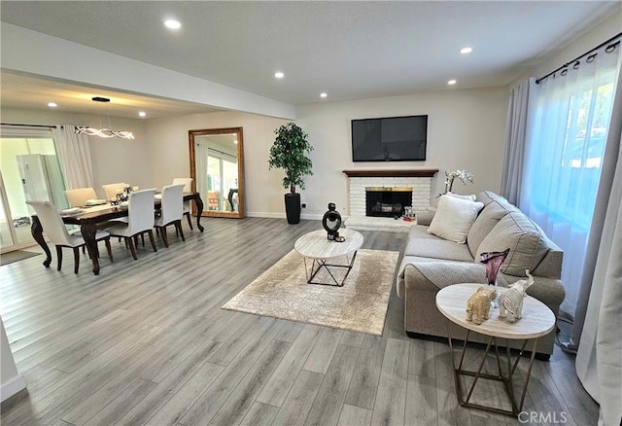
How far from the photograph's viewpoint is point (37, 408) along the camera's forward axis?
1730 mm

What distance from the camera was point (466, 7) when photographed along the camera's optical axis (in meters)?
2.04

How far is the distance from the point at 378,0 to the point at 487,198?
243 centimetres

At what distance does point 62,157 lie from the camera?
18.6 feet

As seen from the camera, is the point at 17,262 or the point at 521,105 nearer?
the point at 521,105

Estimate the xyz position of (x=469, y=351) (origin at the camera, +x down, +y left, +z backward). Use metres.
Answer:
(1.01, -1.16, -2.10)

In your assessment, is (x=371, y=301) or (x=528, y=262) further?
(x=371, y=301)

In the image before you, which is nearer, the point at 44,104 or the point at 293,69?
the point at 293,69

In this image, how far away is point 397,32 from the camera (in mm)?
2441

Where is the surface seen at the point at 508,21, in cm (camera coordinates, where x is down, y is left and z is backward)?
(-151, -157, -229)

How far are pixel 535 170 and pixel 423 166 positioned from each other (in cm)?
225

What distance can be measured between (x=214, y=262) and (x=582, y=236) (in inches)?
158

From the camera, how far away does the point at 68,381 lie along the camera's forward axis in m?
1.93

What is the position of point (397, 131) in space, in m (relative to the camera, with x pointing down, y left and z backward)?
(-1.54, -1.63, -5.46)

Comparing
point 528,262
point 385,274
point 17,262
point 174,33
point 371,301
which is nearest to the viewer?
point 528,262

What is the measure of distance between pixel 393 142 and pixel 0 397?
5.69 metres

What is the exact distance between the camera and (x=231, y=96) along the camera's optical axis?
166 inches

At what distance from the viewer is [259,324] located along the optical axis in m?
2.53

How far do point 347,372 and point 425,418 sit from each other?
524 mm

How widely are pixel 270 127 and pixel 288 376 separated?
215 inches

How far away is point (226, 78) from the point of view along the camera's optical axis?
146 inches

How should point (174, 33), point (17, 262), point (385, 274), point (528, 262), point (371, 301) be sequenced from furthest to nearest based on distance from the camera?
point (17, 262), point (385, 274), point (371, 301), point (174, 33), point (528, 262)

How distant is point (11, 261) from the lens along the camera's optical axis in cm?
440
